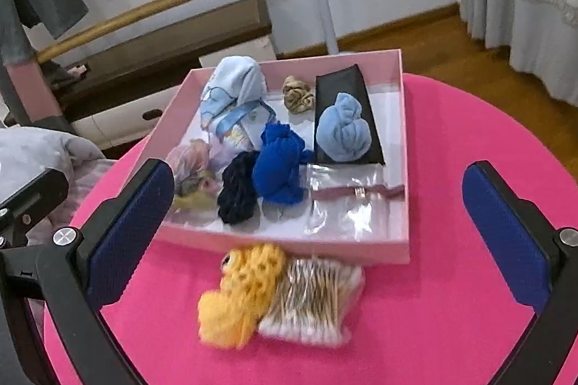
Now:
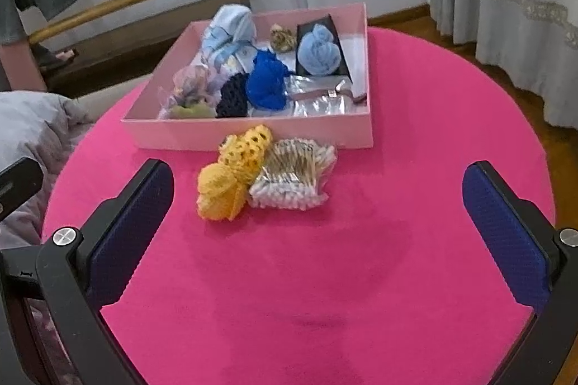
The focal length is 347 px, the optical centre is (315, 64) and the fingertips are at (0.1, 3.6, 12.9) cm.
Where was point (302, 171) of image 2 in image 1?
[321, 305]
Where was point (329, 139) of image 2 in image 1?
[356, 258]
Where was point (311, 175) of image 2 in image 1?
[333, 309]
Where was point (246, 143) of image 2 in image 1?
[251, 271]
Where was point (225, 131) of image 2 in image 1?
[227, 243]
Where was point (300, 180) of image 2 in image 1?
[319, 318]
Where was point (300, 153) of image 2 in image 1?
[319, 281]
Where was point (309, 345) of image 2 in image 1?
out of view
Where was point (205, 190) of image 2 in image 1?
[207, 325]
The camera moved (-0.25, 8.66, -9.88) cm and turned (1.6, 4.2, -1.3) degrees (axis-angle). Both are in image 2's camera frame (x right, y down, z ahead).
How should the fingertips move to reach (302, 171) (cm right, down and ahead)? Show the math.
Match in image 1: (321, 305)
Lens distortion: too large to triangulate
Depth by eye ≈ 30.0 cm
Right of the camera ≈ -1.2 cm
Down from the camera ≈ 9.6 cm
Offset = (right, down, depth) - fingertips = (-1.2, 9.6, 30.0) - (0.1, 3.6, 12.9) = (-1.3, 6.0, 17.1) cm
Between the fingers? no
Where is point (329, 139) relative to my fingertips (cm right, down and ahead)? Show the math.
Match in image 1: (356, 258)
Lens distortion: too large to triangulate
Depth by eye ≈ 33.7 cm
Right of the camera = (x - centre x) · depth / focal length = (329 - 315) · 33.7 / 347 = 1.4 cm
Down from the camera = (y - centre y) · depth / focal length = (139 - 64) · 33.7 / 347 = 7.3 cm
Offset = (right, down, depth) - fingertips = (1.4, 7.3, 33.7) - (0.1, 3.6, 12.9) = (1.3, 3.7, 20.8) cm
Between the fingers? no
